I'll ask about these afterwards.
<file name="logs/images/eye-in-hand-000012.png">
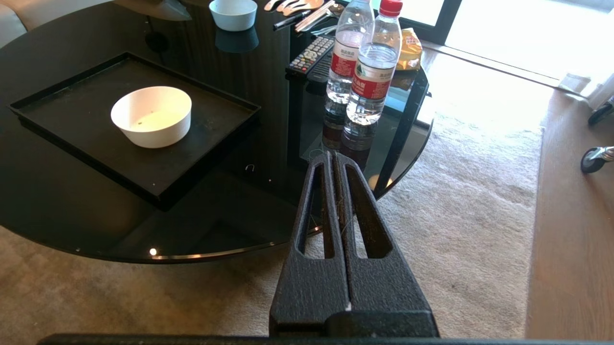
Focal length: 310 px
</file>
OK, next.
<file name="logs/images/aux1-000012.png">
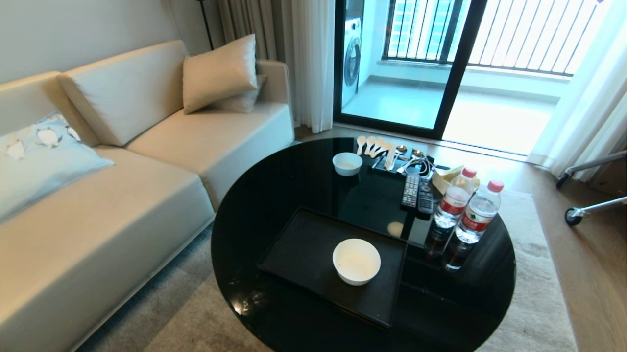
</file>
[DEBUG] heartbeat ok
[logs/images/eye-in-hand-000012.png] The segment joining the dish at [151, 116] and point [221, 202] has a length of 226 millimeters.
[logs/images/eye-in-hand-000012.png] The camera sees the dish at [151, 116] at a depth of 526 millimeters.
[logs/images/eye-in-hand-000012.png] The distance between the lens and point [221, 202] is 425 millimeters.
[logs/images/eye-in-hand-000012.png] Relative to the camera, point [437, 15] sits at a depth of 1757 millimeters.
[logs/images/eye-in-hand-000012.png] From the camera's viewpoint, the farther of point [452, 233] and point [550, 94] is point [550, 94].
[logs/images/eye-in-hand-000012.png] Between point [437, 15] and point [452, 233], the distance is 1384 millimeters.
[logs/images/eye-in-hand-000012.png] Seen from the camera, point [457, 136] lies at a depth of 1270 millimeters.
